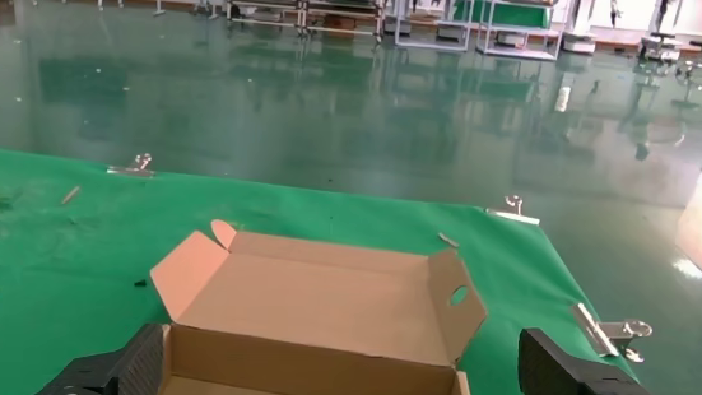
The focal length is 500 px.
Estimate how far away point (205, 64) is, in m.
3.892
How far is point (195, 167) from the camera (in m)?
2.363
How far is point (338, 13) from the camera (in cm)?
494.3
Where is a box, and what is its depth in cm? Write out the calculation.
Pixel: (261, 351)
Edges: (171, 324), (479, 324)
Apparent size = 479 − 171 = 308 px
Actual size ≈ 25.5 cm
Distance from the camera = focal length × actual size / apparent size = 500 × 25.5 / 308 = 41.4 cm
